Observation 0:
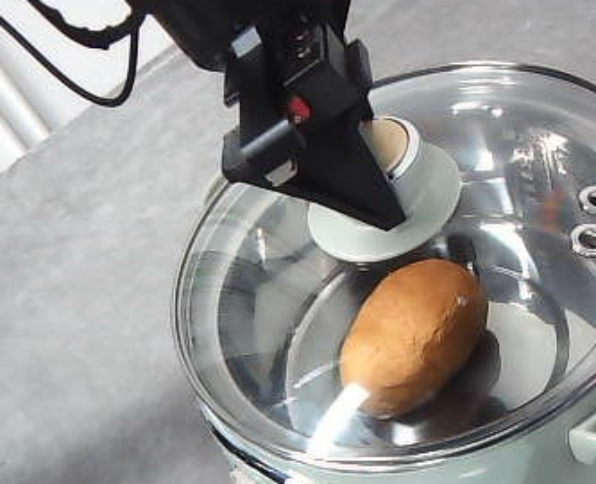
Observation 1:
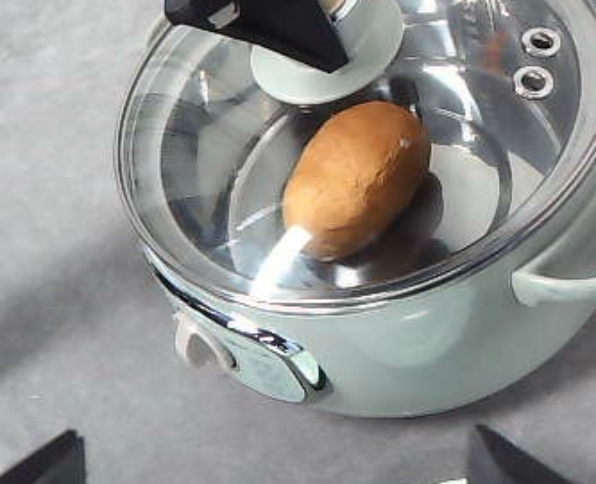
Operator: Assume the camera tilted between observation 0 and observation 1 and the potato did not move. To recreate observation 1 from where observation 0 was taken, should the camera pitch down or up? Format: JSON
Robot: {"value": "down"}
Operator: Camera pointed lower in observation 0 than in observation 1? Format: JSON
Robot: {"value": "no"}
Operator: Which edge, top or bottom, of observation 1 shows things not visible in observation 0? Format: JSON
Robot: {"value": "bottom"}
